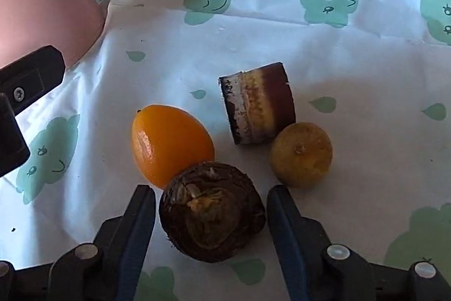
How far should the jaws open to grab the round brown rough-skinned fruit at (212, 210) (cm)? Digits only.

3.6

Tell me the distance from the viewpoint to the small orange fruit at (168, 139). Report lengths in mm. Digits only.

119

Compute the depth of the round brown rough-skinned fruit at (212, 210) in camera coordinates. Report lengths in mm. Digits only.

99

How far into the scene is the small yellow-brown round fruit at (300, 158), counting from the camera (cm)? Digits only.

11.2

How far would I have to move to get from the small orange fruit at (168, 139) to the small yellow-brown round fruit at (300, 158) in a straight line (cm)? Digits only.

5.2

